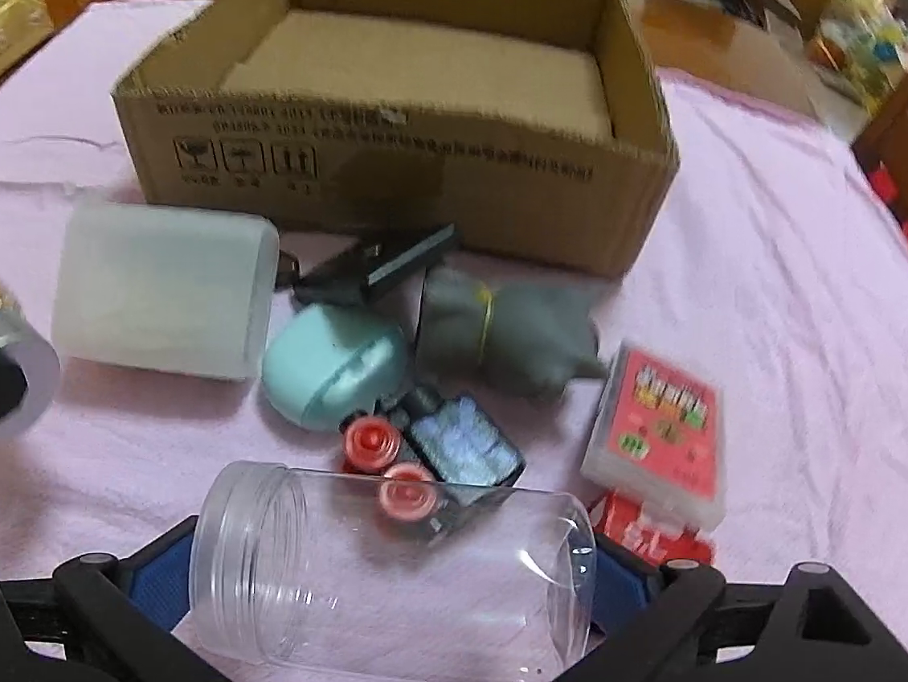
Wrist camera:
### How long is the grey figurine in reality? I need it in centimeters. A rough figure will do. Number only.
7

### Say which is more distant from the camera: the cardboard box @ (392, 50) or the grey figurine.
cardboard box

